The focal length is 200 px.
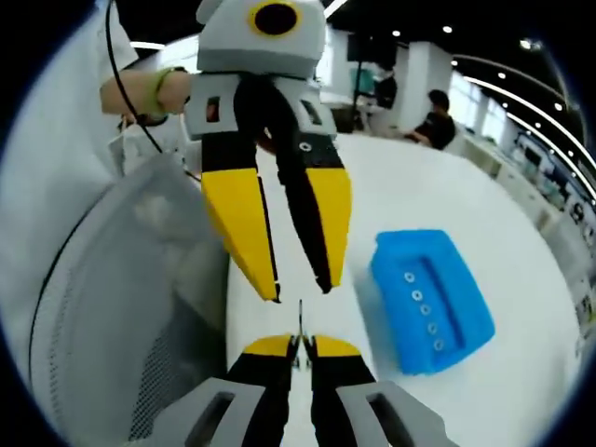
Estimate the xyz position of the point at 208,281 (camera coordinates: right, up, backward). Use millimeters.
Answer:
(-114, -54, -221)

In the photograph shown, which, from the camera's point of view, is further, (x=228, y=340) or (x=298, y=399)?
(x=228, y=340)

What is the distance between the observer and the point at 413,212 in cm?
35.1

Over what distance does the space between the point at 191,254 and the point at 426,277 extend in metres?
0.31

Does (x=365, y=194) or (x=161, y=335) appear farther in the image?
(x=365, y=194)

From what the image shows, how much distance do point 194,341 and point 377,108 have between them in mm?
2377

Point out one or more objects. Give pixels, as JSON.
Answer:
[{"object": "tweezers", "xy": [300, 321]}]

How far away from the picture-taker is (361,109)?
1.69 meters

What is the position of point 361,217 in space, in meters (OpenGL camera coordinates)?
(0.106, 0.036, -0.329)

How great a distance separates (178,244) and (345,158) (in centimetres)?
46.8

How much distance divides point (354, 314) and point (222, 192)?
198 mm

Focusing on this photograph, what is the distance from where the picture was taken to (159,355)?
4.70 inches

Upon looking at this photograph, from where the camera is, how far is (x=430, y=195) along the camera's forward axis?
16.10 inches

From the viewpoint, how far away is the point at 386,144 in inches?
25.95

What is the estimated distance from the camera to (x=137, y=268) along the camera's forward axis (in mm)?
133

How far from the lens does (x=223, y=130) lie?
0.07 meters

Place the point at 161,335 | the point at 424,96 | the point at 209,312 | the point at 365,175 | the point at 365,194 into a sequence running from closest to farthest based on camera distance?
1. the point at 161,335
2. the point at 209,312
3. the point at 365,194
4. the point at 365,175
5. the point at 424,96

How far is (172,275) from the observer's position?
0.17m
